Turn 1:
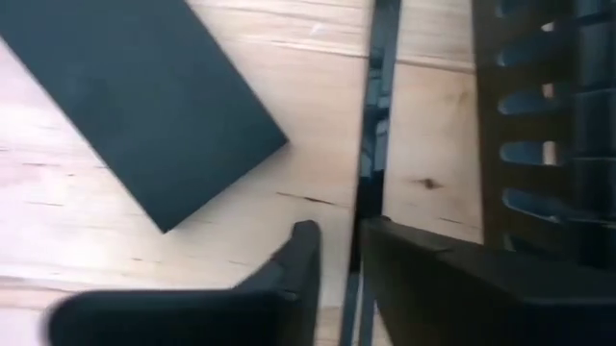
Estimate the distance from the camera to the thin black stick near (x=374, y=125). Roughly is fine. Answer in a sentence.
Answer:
The camera sees the thin black stick near (x=374, y=125) at a depth of 97 millimeters.
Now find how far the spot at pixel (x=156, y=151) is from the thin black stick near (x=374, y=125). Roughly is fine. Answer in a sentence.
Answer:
The Euclidean distance from the thin black stick near (x=374, y=125) to the spot at pixel (x=156, y=151) measures 67 millimeters.
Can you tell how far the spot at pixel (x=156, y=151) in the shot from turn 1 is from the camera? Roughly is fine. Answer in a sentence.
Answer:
The spot at pixel (x=156, y=151) in the shot from turn 1 appears at a camera distance of 92 millimeters.
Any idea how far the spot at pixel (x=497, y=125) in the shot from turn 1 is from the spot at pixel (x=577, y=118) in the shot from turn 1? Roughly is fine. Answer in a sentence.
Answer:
The spot at pixel (x=497, y=125) in the shot from turn 1 and the spot at pixel (x=577, y=118) in the shot from turn 1 are 23 millimeters apart.
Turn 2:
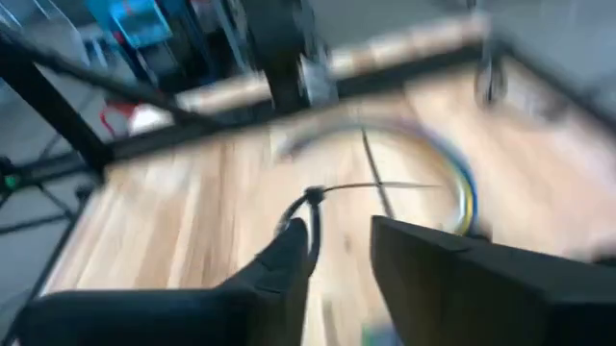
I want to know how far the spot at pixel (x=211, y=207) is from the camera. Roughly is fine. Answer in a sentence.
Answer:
The spot at pixel (x=211, y=207) appears at a camera distance of 433 millimeters.
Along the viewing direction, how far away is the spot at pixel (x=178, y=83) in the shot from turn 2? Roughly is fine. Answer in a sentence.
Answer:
The z-distance from the camera to the spot at pixel (x=178, y=83) in the shot from turn 2 is 2383 millimeters.
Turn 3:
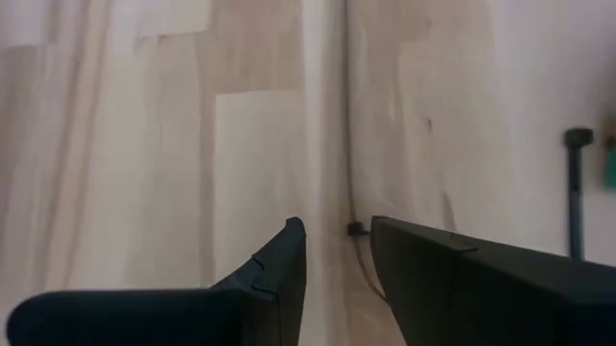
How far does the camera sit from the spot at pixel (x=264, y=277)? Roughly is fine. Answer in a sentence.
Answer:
Seen from the camera, the spot at pixel (x=264, y=277) lies at a depth of 63 millimeters.
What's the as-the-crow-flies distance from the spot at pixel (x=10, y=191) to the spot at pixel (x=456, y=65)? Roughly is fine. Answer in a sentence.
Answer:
The straight-line distance between the spot at pixel (x=10, y=191) and the spot at pixel (x=456, y=65) is 224 millimeters.
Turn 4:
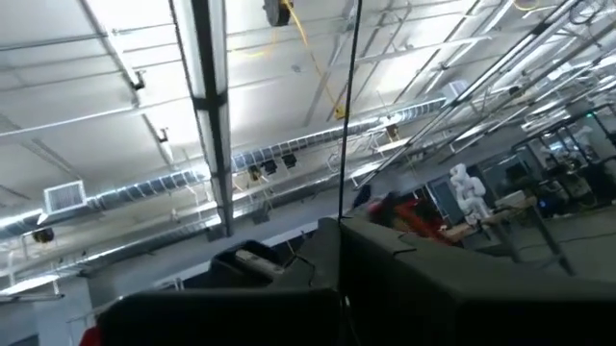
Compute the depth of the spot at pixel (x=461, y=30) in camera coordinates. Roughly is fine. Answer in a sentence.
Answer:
The distance from the camera to the spot at pixel (x=461, y=30) is 3669 millimeters.
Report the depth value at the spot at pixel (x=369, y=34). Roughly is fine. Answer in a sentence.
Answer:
The estimated depth of the spot at pixel (x=369, y=34) from the camera is 3159 millimeters.
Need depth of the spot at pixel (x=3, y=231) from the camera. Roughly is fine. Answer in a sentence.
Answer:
Measured from the camera, the spot at pixel (x=3, y=231) is 3238 millimeters away.
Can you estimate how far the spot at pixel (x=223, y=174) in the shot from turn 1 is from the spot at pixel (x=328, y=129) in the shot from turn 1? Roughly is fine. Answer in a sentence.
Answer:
Measured point to point, the spot at pixel (x=328, y=129) in the shot from turn 1 and the spot at pixel (x=223, y=174) in the shot from turn 1 are 35 millimeters apart.
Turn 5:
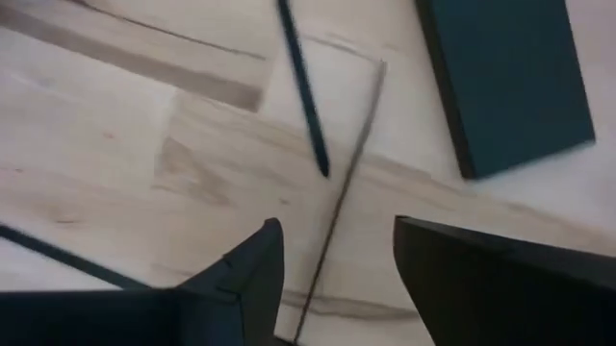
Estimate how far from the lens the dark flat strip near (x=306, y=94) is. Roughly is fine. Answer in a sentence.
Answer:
The distance from the camera to the dark flat strip near (x=306, y=94) is 121 millimeters.
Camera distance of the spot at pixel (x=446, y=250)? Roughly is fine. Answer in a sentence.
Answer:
The spot at pixel (x=446, y=250) sits 76 millimeters from the camera.
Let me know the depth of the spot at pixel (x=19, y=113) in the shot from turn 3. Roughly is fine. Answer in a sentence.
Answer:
The spot at pixel (x=19, y=113) in the shot from turn 3 is at a depth of 160 millimeters.
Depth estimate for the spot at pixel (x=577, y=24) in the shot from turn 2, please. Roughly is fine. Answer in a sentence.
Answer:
Judging by eye, the spot at pixel (x=577, y=24) in the shot from turn 2 is 2009 millimeters from the camera.
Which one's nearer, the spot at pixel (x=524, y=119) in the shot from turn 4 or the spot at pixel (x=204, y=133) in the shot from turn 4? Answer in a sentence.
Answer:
Out of the spot at pixel (x=524, y=119) in the shot from turn 4 and the spot at pixel (x=204, y=133) in the shot from turn 4, closest to the camera is the spot at pixel (x=204, y=133) in the shot from turn 4.
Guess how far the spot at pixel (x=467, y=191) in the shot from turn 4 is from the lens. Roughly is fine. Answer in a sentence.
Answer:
The spot at pixel (x=467, y=191) in the shot from turn 4 has a depth from the camera of 3096 millimeters.
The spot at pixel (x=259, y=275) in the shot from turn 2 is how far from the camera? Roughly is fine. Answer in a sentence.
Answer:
The camera sees the spot at pixel (x=259, y=275) in the shot from turn 2 at a depth of 65 millimeters.
